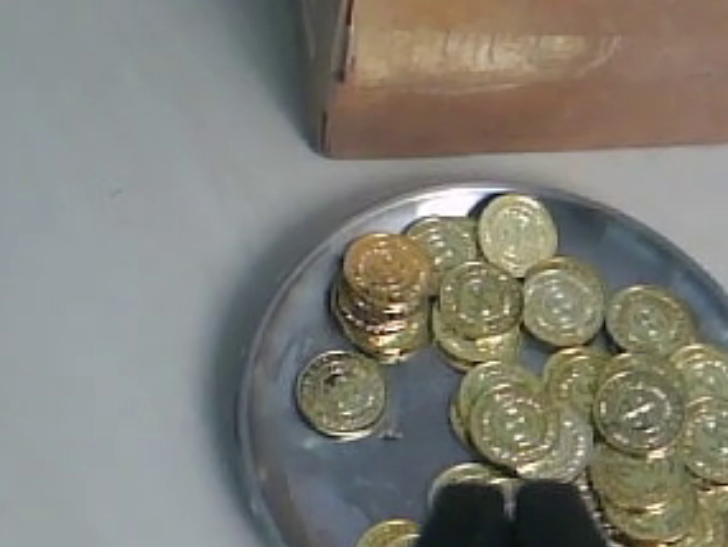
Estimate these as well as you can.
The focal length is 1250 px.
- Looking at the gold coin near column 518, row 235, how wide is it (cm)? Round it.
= 3
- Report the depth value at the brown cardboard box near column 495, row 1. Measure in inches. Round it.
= 18
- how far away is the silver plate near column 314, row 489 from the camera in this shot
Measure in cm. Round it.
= 43
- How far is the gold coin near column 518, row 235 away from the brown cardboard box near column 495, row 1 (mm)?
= 97
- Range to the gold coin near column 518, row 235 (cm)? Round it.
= 50
